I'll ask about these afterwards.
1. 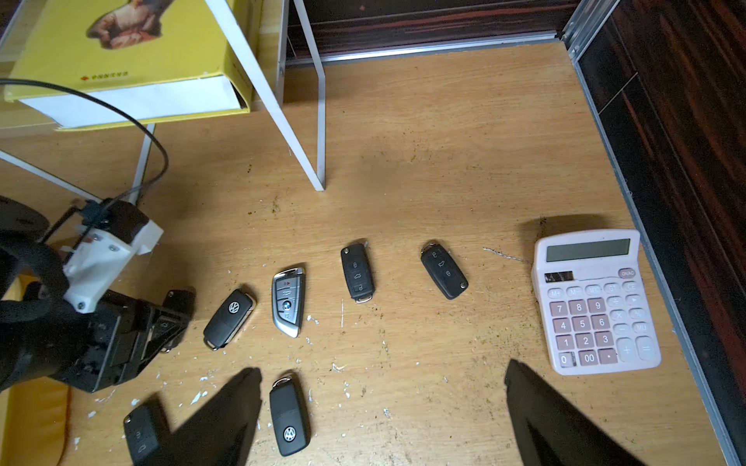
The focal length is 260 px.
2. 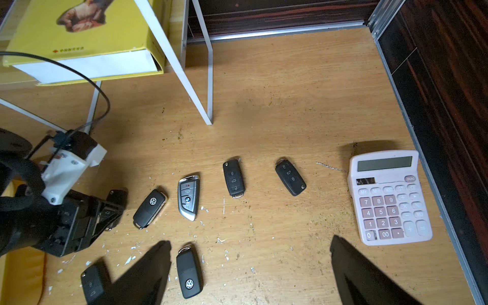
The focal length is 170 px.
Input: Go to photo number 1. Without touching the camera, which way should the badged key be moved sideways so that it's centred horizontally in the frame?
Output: Right
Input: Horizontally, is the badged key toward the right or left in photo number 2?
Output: Left
